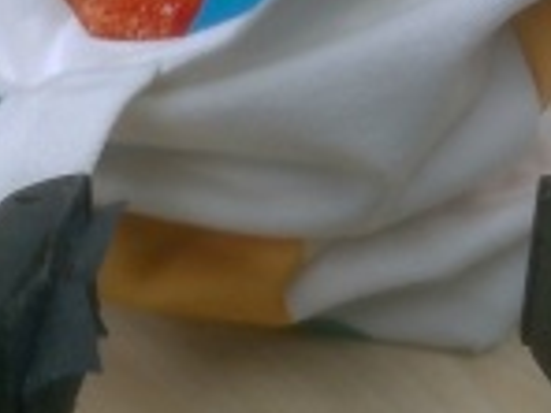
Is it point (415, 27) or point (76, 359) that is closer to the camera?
point (76, 359)

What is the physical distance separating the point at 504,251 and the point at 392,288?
0.114 ft

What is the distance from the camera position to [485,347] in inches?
8.67

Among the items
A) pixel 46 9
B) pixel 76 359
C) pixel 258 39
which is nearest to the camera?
pixel 76 359

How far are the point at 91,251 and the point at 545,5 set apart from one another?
13.7 centimetres

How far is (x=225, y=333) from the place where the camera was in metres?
0.22

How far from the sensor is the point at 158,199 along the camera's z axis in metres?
0.16

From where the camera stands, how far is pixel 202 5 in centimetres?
18.6

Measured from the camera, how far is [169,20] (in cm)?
18.9

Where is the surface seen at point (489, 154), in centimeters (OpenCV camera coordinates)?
(4.8, -1.2, 18.4)

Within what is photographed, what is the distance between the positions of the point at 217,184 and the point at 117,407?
85 millimetres

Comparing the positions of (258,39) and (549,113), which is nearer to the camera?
(258,39)

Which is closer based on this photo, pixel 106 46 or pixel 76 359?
pixel 76 359

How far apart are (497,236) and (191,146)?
8.6 centimetres

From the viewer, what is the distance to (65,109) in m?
0.12

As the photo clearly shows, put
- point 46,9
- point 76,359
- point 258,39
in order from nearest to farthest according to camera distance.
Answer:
point 76,359 < point 258,39 < point 46,9

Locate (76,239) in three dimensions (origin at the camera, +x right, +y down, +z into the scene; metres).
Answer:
(-0.023, 0.004, 0.092)

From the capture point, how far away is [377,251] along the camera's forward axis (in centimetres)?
18.3

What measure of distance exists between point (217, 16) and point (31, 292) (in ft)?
0.40

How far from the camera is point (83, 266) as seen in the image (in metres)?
0.09

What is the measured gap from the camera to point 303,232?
15.8 centimetres

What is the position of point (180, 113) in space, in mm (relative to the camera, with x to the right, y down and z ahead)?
(-17, -16, 141)

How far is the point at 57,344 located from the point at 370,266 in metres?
0.11
